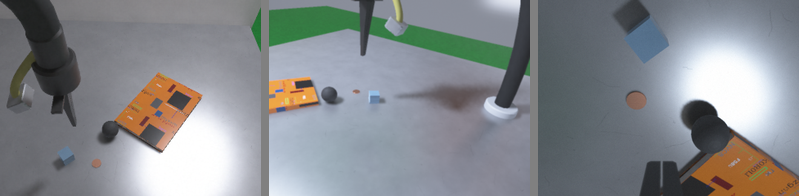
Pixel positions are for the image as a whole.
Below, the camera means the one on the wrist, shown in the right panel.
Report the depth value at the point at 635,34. 16.7 cm.
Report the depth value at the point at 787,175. 27.0 cm.
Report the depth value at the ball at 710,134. 20.4 cm.
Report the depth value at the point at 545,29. 18.5 cm.
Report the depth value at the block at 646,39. 16.9 cm.
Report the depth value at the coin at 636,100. 22.0 cm.
